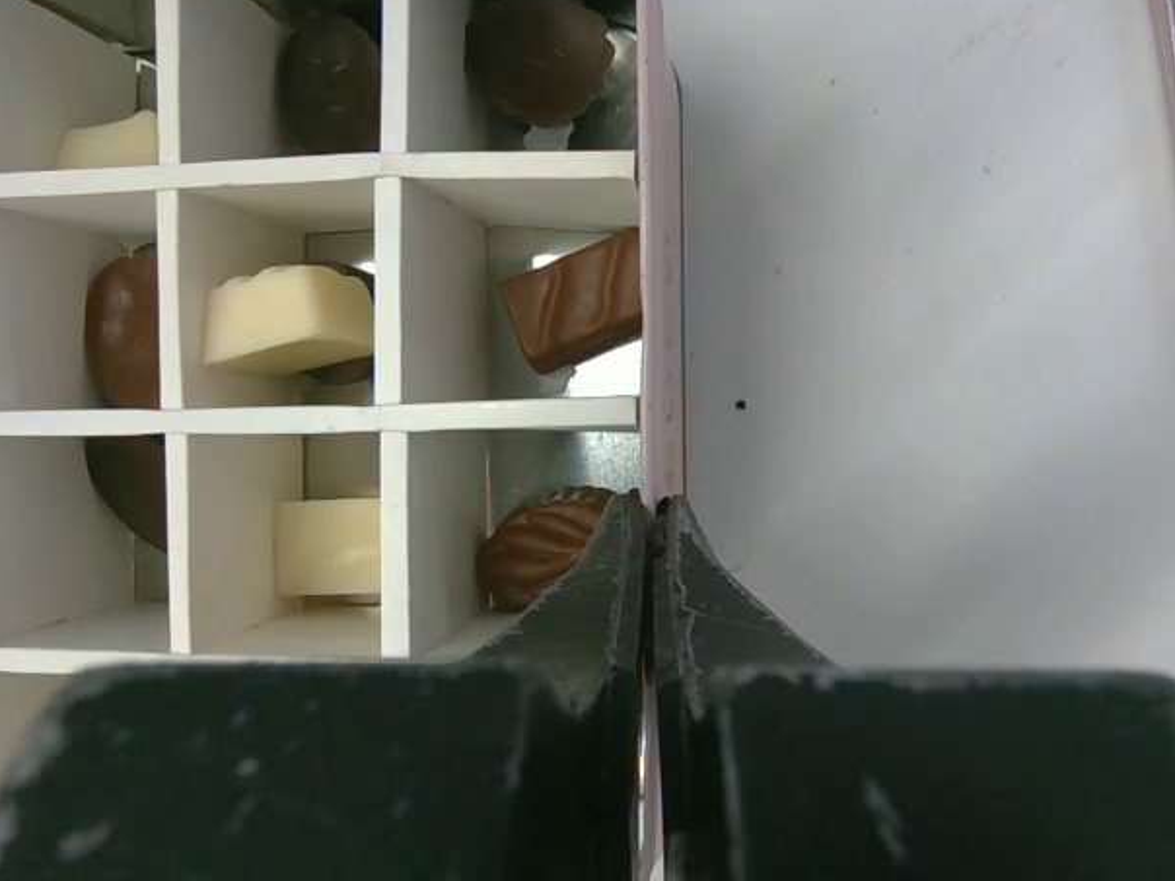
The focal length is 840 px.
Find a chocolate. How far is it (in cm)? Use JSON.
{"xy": [574, 298], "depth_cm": 17.0}
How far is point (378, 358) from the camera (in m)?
0.150
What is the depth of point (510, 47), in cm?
17.1
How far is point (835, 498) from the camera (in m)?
0.212
